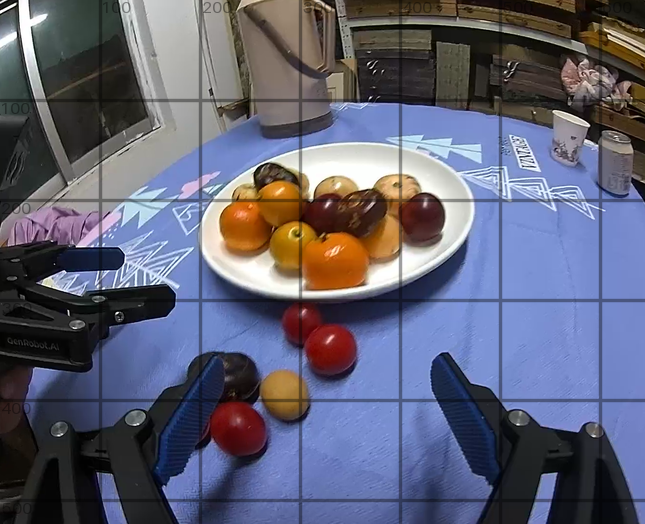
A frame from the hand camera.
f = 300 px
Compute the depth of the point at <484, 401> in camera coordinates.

3.0 inches

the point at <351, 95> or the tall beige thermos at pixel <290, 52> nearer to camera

The tall beige thermos at pixel <290, 52>

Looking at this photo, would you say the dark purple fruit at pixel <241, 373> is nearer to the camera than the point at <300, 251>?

Yes

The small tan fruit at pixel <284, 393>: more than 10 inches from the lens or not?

No

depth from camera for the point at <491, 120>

21.0 inches

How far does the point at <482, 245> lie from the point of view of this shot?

9.4 inches

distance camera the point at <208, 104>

54.6 inches

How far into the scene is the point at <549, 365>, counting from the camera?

5.7 inches

